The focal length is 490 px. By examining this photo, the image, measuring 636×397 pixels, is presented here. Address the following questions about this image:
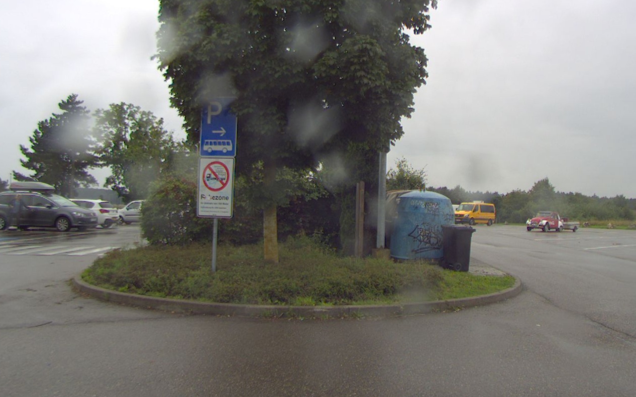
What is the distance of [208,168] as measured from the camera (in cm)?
768

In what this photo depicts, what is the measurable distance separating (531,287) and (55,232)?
2039 cm

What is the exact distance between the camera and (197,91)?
7.36 metres

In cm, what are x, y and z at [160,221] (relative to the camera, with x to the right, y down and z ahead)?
(-375, 52, 1186)

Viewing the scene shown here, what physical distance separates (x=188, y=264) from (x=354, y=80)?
12.6 feet

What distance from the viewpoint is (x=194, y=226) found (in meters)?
11.6

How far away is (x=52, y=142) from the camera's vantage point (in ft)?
193

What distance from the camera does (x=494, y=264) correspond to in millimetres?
11688

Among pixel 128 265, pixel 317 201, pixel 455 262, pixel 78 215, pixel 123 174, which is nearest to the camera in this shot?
pixel 128 265

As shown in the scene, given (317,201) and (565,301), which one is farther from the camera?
(317,201)

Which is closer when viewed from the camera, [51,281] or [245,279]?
[245,279]

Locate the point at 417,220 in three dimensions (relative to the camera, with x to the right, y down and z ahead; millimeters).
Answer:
(2261, 470, 11161)

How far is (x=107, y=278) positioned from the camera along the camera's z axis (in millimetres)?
7870

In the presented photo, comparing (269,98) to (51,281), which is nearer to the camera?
(269,98)

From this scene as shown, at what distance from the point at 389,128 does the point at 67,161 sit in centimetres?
6046

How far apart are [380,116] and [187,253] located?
426 centimetres

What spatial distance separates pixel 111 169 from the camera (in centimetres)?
6988

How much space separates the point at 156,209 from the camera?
1170 centimetres

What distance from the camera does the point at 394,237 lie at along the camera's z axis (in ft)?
37.6

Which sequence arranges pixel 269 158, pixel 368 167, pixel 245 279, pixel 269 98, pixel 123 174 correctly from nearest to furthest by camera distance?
pixel 245 279, pixel 269 98, pixel 269 158, pixel 368 167, pixel 123 174

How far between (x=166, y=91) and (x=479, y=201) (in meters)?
47.6

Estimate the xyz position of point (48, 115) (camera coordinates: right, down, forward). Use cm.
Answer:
(-3178, -943, 5891)

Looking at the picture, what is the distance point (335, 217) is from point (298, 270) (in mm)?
6807
